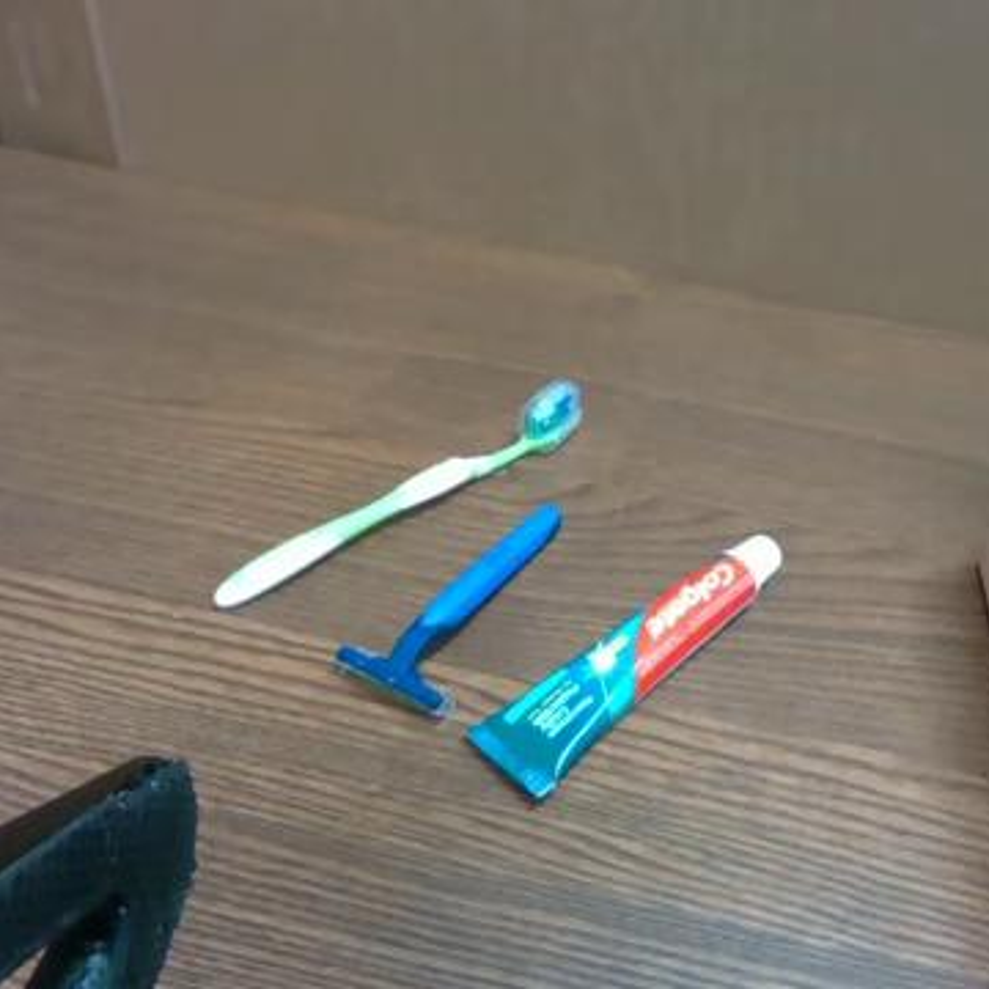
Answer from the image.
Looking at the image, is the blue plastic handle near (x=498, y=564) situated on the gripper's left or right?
left

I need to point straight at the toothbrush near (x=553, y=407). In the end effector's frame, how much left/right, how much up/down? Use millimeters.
left: 29 mm; down: 73 mm

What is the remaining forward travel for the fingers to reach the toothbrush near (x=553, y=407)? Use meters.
0.321 m

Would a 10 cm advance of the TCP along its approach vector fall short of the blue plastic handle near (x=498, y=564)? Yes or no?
yes

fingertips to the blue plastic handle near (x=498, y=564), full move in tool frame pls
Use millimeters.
left: 43 mm; down: 97 mm; forward: 218 mm

